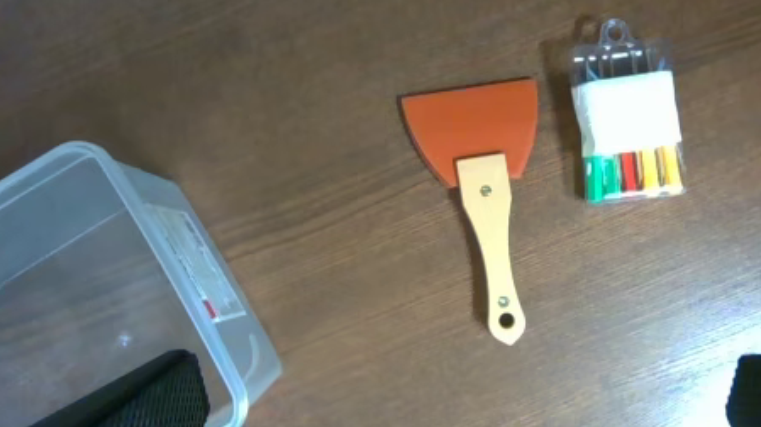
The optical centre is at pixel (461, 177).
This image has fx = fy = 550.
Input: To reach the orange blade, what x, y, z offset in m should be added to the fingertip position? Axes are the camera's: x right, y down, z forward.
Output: (0.008, -0.076, 0.299)
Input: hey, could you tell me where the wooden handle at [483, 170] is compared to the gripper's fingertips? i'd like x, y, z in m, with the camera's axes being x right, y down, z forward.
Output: (0.016, -0.040, 0.288)
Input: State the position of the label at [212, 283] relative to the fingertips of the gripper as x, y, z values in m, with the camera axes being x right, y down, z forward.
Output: (-0.163, 0.035, 0.265)
